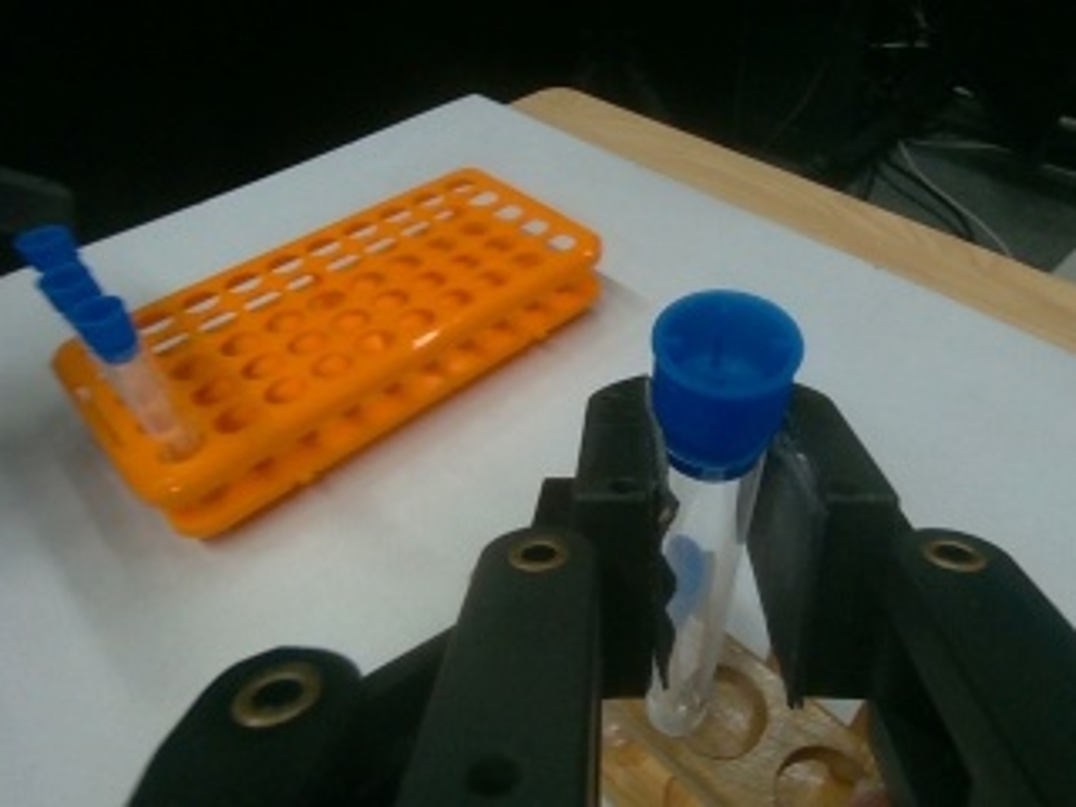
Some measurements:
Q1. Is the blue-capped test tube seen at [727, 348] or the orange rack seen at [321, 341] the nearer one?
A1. The blue-capped test tube.

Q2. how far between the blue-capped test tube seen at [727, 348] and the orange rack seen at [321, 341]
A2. 30.9 centimetres.

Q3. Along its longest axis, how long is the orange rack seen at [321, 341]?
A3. 24.0 centimetres.

